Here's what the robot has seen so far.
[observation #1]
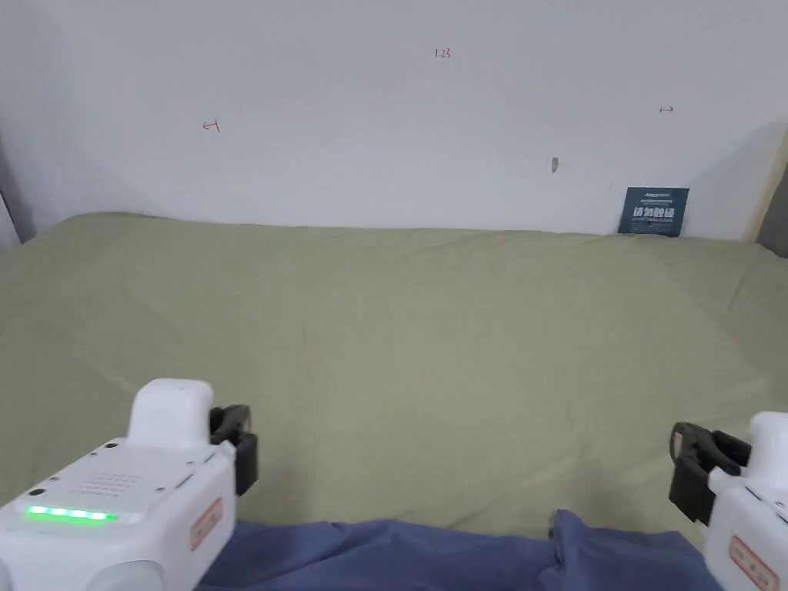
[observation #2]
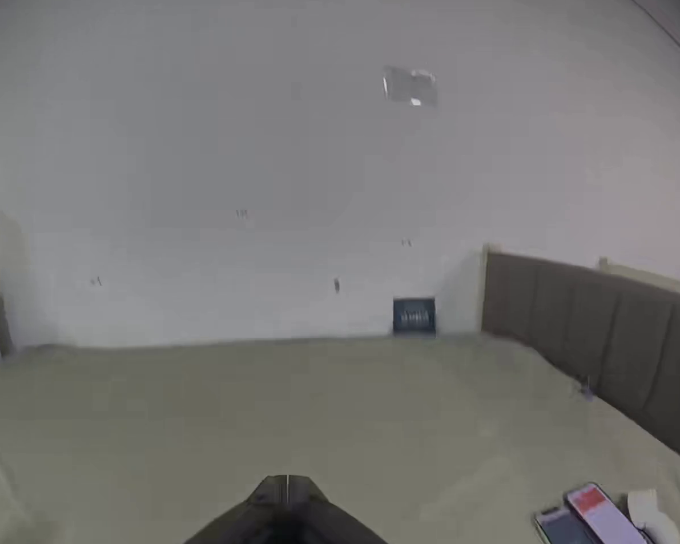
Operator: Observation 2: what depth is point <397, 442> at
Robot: 20.6 inches.
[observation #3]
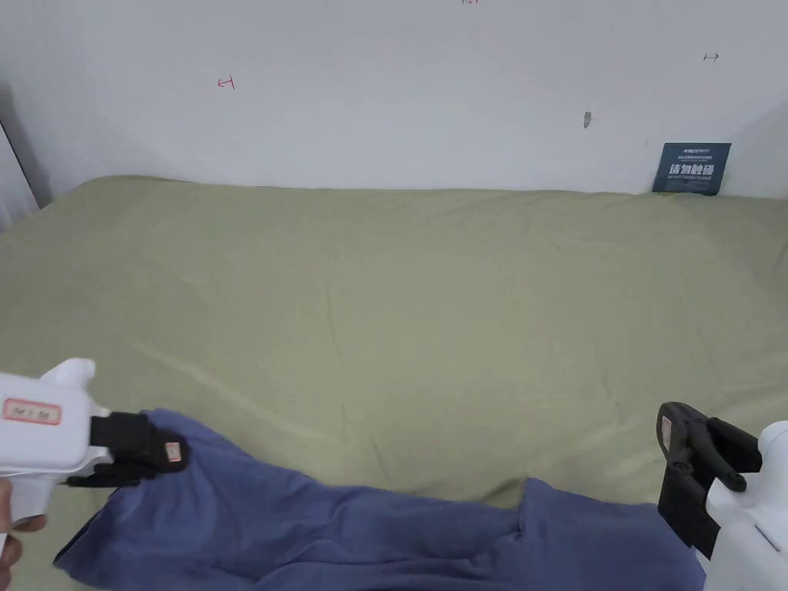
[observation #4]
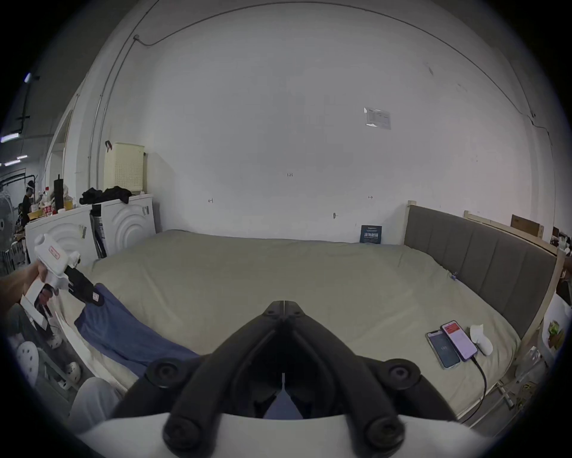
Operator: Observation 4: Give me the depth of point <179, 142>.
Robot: 47.1 inches.
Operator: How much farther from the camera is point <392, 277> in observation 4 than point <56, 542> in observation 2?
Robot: 17.7 inches.
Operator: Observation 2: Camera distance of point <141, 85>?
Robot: 40.6 inches.
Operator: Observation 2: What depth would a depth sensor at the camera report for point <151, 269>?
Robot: 43.8 inches.
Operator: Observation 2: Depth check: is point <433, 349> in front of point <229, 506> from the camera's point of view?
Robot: No.
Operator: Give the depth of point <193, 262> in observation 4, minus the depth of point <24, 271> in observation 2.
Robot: -9.5 inches.
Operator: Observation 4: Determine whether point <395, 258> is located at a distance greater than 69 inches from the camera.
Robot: No.
